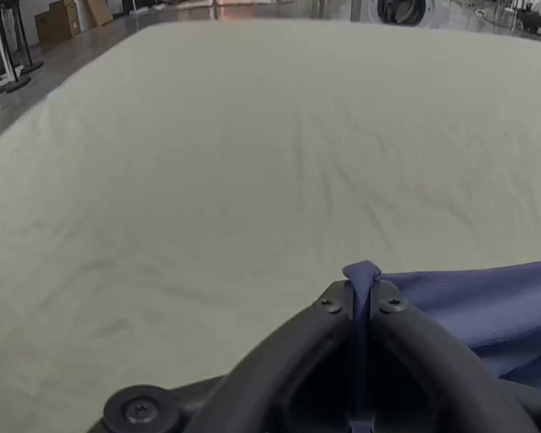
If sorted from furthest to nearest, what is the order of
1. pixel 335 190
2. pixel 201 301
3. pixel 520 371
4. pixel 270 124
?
1. pixel 270 124
2. pixel 335 190
3. pixel 201 301
4. pixel 520 371

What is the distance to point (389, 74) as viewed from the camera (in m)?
0.529

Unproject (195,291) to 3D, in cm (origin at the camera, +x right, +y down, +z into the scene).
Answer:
(-6.4, 6.4, 26.0)

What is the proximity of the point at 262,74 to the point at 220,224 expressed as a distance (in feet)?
1.228

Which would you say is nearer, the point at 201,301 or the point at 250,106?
the point at 201,301

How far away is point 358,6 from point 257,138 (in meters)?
1.929

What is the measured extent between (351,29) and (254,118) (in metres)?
0.590

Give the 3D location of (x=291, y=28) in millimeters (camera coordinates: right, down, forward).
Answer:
(37, -553, 814)

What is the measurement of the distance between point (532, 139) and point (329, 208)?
1.166 ft

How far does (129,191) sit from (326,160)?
24.0 cm

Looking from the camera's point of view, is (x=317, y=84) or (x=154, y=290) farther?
(x=317, y=84)

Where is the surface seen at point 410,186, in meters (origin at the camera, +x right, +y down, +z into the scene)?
(0.153, -0.030, 0.317)

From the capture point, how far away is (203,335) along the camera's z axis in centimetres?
23.3

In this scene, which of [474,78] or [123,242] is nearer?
[123,242]

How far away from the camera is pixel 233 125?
43.4cm

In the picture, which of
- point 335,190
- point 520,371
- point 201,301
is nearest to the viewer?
point 520,371

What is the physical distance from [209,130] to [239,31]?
0.572 m

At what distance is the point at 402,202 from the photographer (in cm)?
30.3

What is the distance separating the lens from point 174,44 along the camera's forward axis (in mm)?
766

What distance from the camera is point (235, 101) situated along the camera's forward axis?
485 millimetres

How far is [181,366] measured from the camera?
0.217 m

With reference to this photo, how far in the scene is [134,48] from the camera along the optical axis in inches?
30.75

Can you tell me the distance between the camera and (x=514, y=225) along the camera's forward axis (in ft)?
0.844
